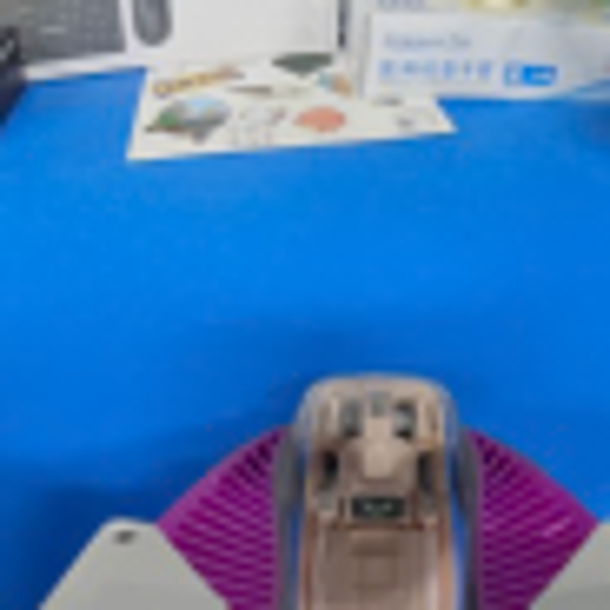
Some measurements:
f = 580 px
Depth of the spot at pixel 129,314 from the viewer?
1: 6.5 centimetres
2: 13.0 centimetres
3: 26.1 centimetres
3: 26.1 centimetres

Depth of the spot at pixel 553,334 from the viewer?
1: 24.4 centimetres
2: 53.2 centimetres
1: 24.4 centimetres

Depth of the spot at pixel 328,268 from the viewer?
1: 13.3 centimetres
2: 6.3 centimetres
3: 27.9 centimetres
3: 27.9 centimetres

Depth of the spot at pixel 215,36 from the viewer?
1: 73.7 centimetres
2: 23.3 centimetres
3: 41.5 centimetres
3: 41.5 centimetres

Depth of the spot at pixel 9,547 from the viewer?
1: 18.3 centimetres
2: 12.2 centimetres
1: 18.3 centimetres

